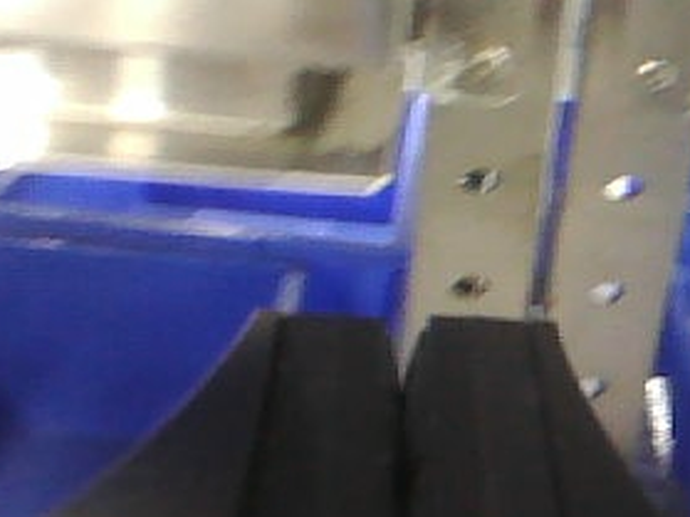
Quick sanity check: the point at (347,251) more than 2000 millimetres out from the camera? Write 1 for yes and 0 for no. Answer: 0
Answer this for the image: the point at (547,68) closer to the camera than the point at (147,350)? Write 1 for yes and 0 for no. Answer: 1
Depth to the point at (211,30), please. Measure in mm. A rough figure will do. Write numbers in words. Answer: Two hundred eighty-six millimetres.
Need to know the nearer one: the point at (589,13) or the point at (1,451). Answer: The point at (589,13).
